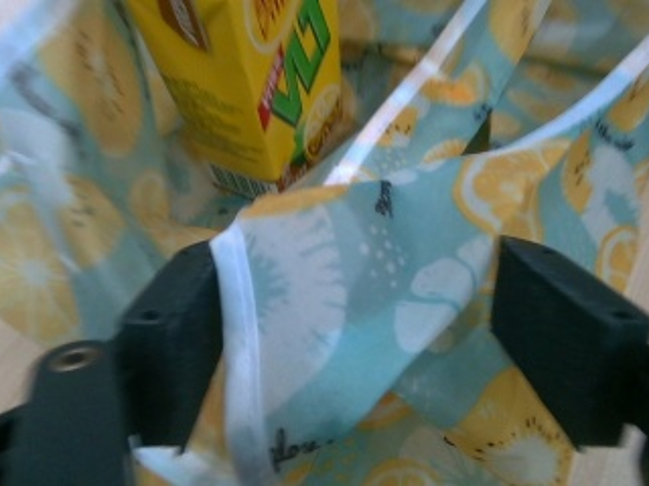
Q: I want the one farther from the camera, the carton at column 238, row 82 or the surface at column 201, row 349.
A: That would be the carton at column 238, row 82.
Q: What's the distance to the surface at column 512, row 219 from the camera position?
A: Estimated at 102 millimeters.
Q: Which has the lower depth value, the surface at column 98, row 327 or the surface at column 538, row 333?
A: The surface at column 538, row 333 is closer to the camera.
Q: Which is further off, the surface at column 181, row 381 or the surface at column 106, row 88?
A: The surface at column 106, row 88 sits farther back.
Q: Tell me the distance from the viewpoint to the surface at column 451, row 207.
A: Its depth is about 98 millimeters.
